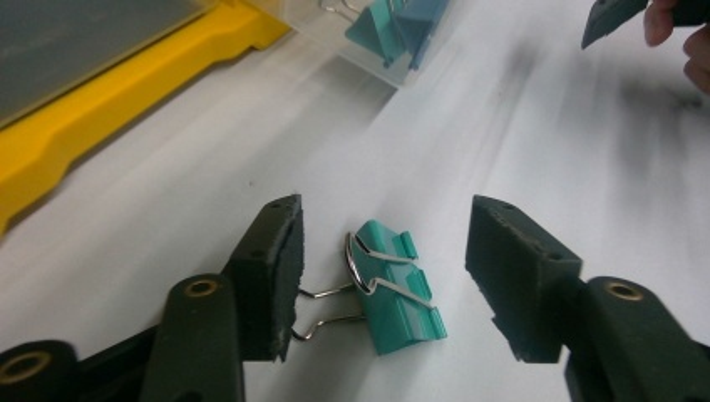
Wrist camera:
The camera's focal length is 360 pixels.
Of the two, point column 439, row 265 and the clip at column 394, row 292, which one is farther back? point column 439, row 265
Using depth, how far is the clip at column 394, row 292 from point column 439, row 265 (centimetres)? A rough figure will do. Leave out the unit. 4
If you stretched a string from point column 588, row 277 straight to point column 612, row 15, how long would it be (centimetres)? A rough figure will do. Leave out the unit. 14
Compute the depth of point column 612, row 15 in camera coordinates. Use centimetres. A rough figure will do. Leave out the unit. 20
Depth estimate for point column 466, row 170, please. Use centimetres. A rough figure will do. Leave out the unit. 18
